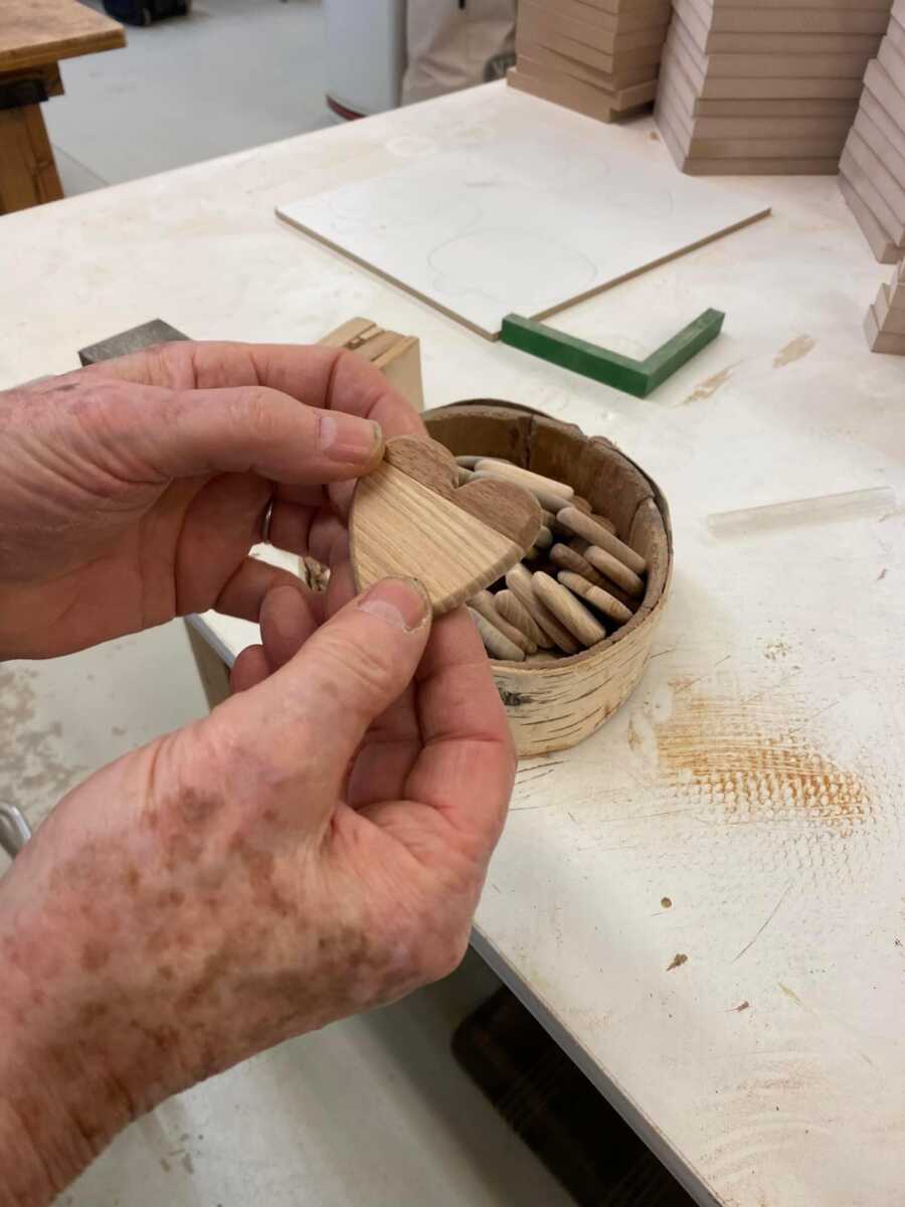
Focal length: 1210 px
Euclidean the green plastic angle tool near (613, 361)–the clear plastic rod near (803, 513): 153 millimetres.
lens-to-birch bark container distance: 562 millimetres.
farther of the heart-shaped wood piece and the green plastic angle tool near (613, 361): The green plastic angle tool.
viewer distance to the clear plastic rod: 654 millimetres.
